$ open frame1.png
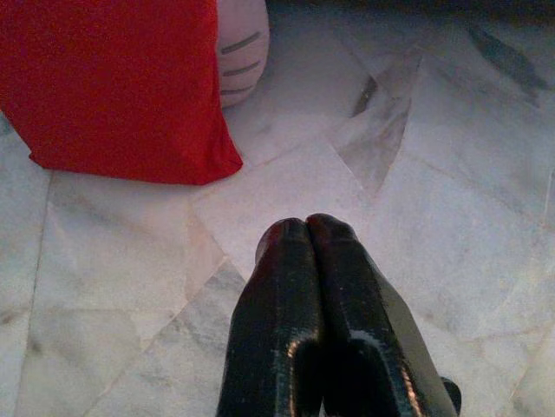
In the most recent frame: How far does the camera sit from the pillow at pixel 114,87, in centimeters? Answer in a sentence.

The z-distance from the camera to the pillow at pixel 114,87 is 47.5cm.

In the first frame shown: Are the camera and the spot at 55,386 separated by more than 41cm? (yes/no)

yes

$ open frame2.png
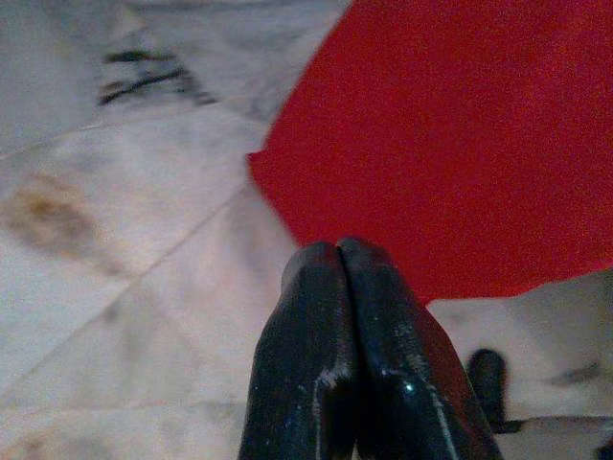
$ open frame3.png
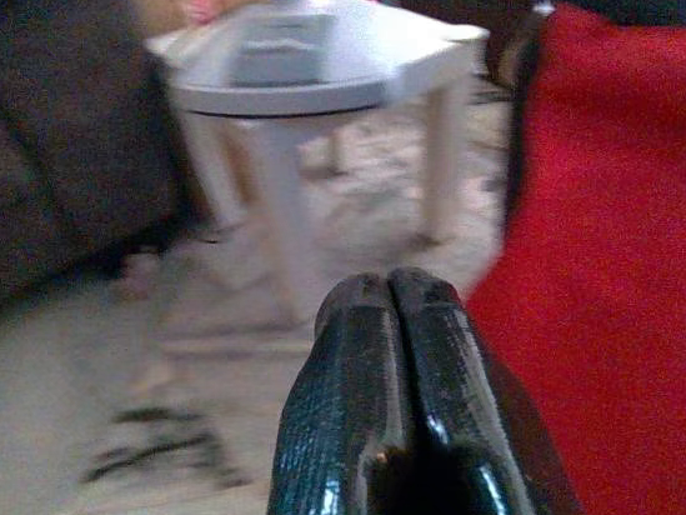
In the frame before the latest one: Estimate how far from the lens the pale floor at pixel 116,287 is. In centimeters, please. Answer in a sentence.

The range from the camera to the pale floor at pixel 116,287 is 64.9cm.

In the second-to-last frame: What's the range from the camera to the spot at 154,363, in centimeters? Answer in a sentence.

The camera is separated from the spot at 154,363 by 63.4cm.

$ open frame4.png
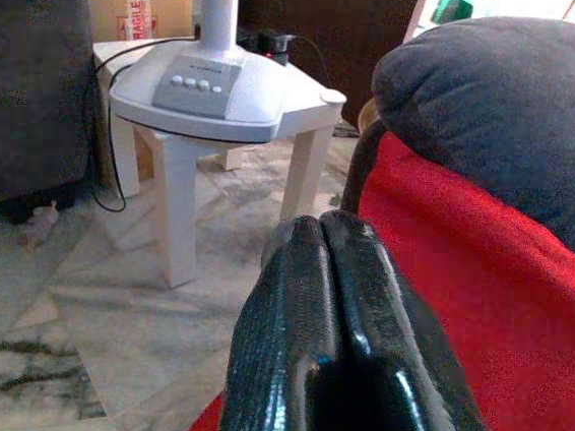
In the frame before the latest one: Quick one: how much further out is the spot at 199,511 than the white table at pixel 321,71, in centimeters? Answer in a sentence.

Taking the white table at pixel 321,71 as the reference, the spot at 199,511 is farther away by 9.8cm.

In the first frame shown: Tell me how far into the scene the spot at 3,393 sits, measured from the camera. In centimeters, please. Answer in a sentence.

The depth of the spot at 3,393 is 60.6cm.

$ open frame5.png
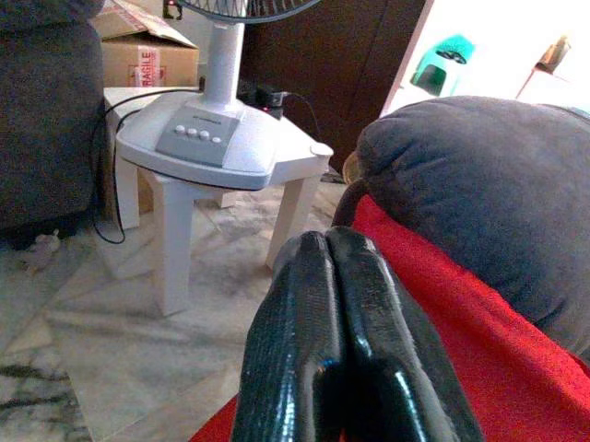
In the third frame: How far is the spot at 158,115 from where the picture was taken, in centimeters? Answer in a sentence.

Along the camera's viewing axis, the spot at 158,115 is 77.4cm out.

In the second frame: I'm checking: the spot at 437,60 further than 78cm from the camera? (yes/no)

no

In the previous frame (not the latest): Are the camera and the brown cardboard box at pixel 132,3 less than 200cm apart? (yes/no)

yes

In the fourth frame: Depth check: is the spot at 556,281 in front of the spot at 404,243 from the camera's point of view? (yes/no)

yes

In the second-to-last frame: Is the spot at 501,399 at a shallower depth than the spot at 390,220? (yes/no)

yes

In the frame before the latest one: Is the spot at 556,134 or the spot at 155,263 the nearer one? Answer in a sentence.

Checking the spot at 556,134 against the spot at 155,263, the one with less depth is the spot at 556,134.

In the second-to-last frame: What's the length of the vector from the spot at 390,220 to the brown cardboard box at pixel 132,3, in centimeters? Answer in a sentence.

The 3D distance between the spot at 390,220 and the brown cardboard box at pixel 132,3 comes to 73.5cm.

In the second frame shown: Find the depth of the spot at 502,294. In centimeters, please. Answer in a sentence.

Along the camera's viewing axis, the spot at 502,294 is 40.9cm out.

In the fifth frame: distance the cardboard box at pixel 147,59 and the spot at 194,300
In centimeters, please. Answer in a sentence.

The estimated distance from the spot at 194,300 to the cardboard box at pixel 147,59 is 53.7cm.

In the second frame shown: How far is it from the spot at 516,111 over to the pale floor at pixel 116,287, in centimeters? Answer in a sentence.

The segment joining the spot at 516,111 and the pale floor at pixel 116,287 has a length of 63.0cm.

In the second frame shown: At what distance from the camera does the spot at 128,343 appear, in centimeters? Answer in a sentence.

The spot at 128,343 appears at a camera distance of 63.8cm.

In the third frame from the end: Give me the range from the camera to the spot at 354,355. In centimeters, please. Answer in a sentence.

Judging by eye, the spot at 354,355 is 6.4cm from the camera.

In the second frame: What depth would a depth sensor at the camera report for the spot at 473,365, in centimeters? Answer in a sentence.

The distance between the lens and the spot at 473,365 is 64.4cm.

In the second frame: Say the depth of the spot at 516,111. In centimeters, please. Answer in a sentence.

The distance between the lens and the spot at 516,111 is 29.9cm.

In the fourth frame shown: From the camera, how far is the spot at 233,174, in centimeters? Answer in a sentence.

The image puts the spot at 233,174 at a depth of 107.8cm.

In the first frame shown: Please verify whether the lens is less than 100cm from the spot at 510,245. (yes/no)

yes

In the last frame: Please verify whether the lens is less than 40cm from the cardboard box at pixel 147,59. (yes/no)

no

